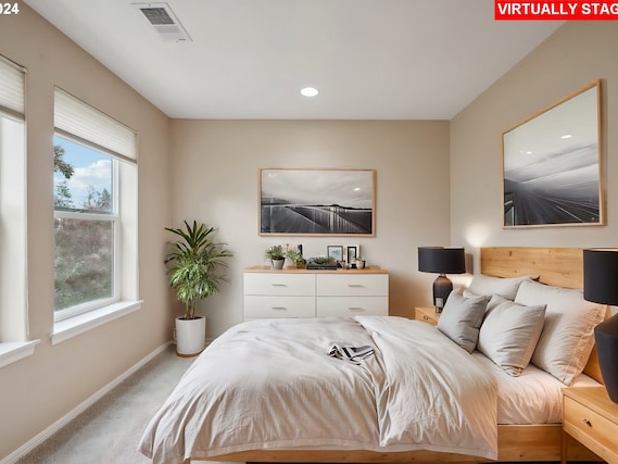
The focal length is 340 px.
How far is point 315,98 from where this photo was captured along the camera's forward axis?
3527 millimetres

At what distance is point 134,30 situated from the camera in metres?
2.41

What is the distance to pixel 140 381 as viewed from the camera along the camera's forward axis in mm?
3104

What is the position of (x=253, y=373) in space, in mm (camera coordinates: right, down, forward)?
(-285, 729, 1787)

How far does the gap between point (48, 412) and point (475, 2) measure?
373cm

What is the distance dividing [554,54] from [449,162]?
1.89 meters

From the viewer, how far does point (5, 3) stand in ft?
6.68

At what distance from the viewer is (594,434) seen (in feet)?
4.93

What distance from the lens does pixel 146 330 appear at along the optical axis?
3600mm

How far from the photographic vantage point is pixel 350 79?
309cm

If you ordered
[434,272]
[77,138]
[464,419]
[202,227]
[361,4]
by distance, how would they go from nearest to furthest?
[464,419], [361,4], [77,138], [434,272], [202,227]

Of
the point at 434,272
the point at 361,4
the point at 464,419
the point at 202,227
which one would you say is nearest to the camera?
the point at 464,419

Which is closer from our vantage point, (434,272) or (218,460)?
(218,460)

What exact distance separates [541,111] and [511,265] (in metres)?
1.22

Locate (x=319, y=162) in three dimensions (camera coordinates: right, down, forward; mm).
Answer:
(136, -853, 4224)

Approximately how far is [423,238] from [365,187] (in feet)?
3.10

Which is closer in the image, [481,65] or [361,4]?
[361,4]

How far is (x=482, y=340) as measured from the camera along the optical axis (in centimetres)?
217

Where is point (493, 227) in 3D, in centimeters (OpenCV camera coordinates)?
(173, -4, 319)

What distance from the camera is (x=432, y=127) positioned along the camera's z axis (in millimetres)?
4214

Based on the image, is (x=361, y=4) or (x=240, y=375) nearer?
(x=240, y=375)

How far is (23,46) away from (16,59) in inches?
4.4

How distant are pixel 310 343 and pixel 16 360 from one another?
1710 millimetres
